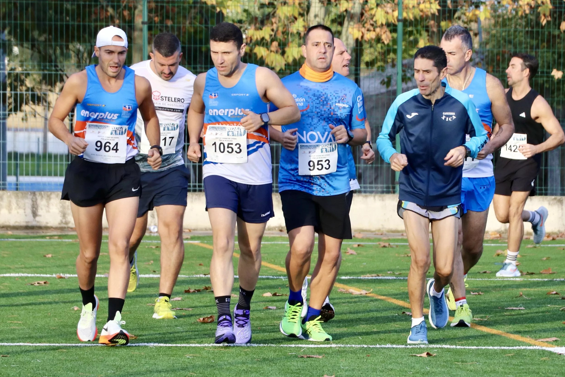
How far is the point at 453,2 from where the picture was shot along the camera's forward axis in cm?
3437

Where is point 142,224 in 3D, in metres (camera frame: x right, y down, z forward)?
(-1.08, 0.28, 17.95)

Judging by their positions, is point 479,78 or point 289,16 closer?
point 479,78

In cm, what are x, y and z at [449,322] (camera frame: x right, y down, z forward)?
(122, 98, 1689)

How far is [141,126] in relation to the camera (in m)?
17.6

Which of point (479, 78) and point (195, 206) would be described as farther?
point (195, 206)

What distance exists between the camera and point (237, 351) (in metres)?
13.9

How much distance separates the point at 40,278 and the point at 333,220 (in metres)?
7.19

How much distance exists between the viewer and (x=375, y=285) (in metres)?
21.6

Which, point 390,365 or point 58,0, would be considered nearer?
point 390,365

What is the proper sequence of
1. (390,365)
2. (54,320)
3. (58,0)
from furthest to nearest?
(58,0) → (54,320) → (390,365)

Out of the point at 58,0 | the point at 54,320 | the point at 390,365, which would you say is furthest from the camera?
the point at 58,0

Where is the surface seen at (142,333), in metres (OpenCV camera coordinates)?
(-0.93, 0.96, 15.35)

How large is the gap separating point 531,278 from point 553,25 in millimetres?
11693

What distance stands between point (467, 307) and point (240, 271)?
1984 mm

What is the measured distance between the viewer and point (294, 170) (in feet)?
50.2

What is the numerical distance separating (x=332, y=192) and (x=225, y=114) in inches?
42.1

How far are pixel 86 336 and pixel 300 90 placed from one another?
226 cm

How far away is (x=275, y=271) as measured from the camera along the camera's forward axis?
24.5 meters

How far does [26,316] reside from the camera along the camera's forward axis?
16791 mm

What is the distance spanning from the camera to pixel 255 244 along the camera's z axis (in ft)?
49.5

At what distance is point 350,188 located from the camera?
15.8 meters

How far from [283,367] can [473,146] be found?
9.12 ft
